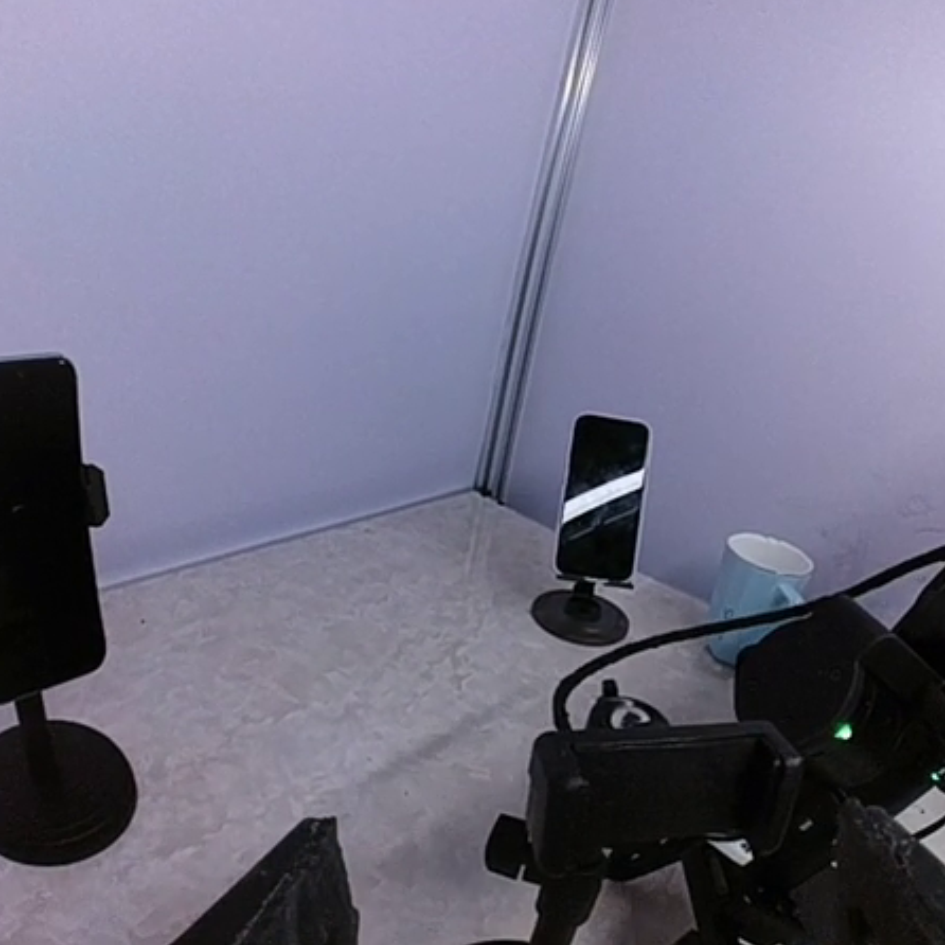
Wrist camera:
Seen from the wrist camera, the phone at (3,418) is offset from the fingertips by 0.24 meters to the left.
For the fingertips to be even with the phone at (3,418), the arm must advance 0.17 meters.
